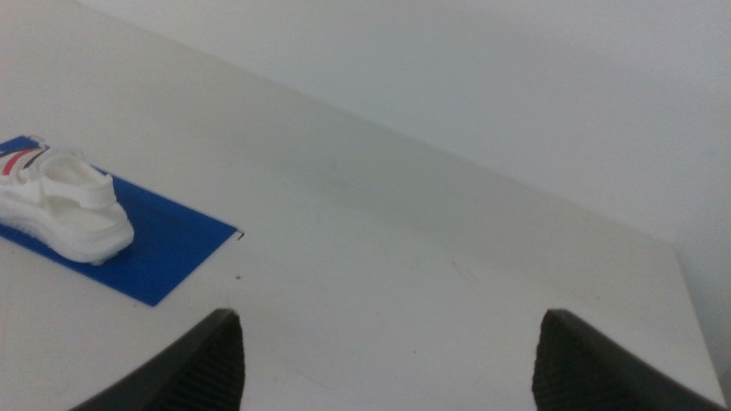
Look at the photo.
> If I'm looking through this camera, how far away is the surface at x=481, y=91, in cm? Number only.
59.2
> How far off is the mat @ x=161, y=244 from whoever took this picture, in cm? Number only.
37.1
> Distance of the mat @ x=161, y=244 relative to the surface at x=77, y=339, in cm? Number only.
9.4
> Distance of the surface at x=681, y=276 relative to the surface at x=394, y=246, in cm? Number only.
31.8
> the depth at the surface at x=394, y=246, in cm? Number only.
44.7
